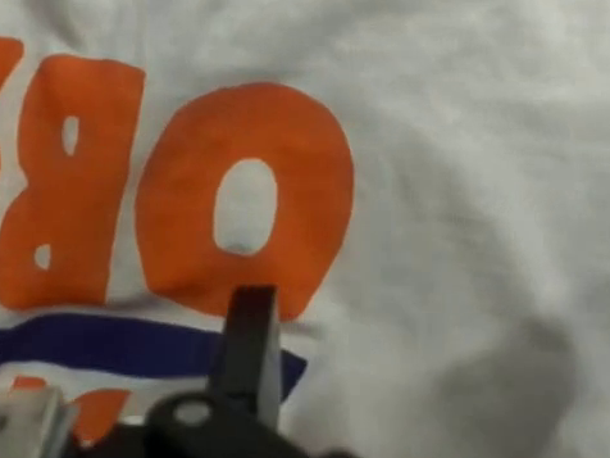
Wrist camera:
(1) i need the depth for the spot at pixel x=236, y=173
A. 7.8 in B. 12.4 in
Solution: A
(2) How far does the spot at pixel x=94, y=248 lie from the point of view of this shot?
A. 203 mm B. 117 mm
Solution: A
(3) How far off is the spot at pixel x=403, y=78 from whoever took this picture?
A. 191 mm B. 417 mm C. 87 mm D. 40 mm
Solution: A
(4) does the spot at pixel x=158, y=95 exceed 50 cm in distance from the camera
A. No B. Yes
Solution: A
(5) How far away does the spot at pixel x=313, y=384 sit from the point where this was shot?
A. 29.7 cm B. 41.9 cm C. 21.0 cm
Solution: C
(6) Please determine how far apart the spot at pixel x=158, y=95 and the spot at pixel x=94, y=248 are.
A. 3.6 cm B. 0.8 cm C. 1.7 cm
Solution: A
